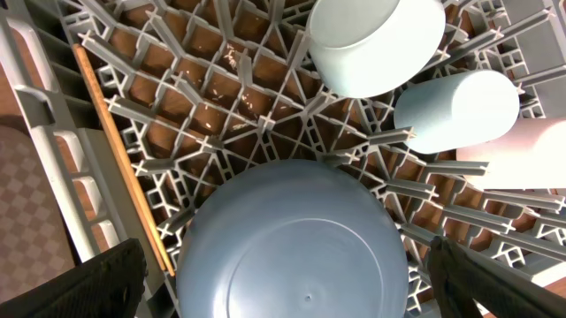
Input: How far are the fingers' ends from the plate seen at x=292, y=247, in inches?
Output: 4.5in.
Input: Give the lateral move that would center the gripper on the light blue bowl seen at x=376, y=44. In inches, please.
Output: 2.8in right.
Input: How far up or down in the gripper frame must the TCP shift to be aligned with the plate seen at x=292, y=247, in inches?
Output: 2.9in down.
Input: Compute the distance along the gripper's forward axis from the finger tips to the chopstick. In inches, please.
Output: 7.2in.
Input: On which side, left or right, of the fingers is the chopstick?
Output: Left.
